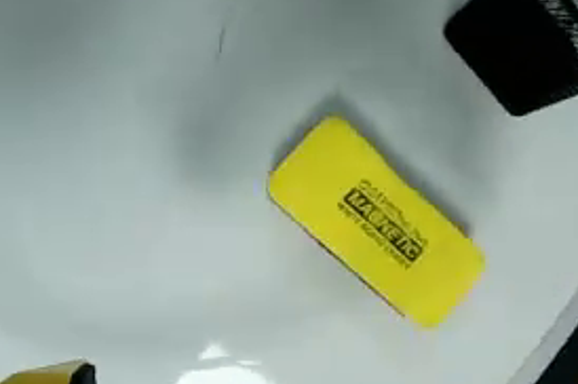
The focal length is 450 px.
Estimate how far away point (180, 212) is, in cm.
21.6
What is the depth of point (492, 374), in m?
0.241
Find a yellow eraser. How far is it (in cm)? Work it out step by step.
Position in the image: (340, 190)
Endpoints: (296, 149), (459, 299)
Span in pixels = √((459 − 296)² + (299 − 149)²) = 222 px
Physical span ≈ 10.7 cm
Depth = focal length × physical span ÷ span in pixels = 450 × 10.7 ÷ 222 = 21.7 cm
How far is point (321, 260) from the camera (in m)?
0.227
